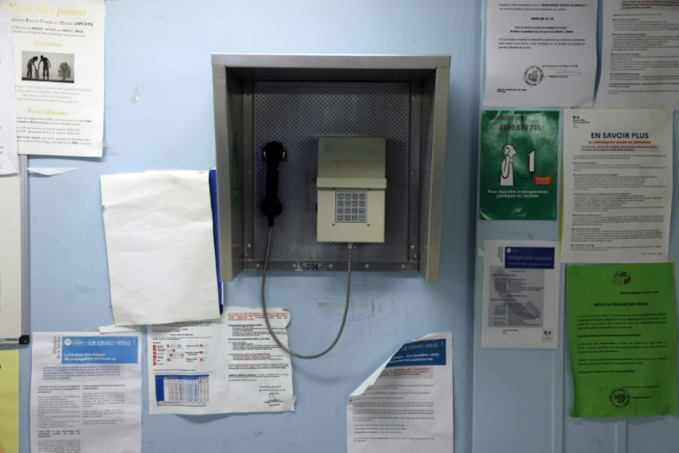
longest side of the black telephone handset (cm): 17
true distance the metal armored phone cord at pixel x=267, y=317 to the black telephone handset at pixel x=272, y=180 (cm): 28
object length the blue plastic folder (cm): 29
the beige phone housing tip-to-tip length (cm): 20
the beige phone housing physical width (cm): 13
the metal armored phone cord z distance from camera (cm): 121
depth of the black telephone handset (cm): 115
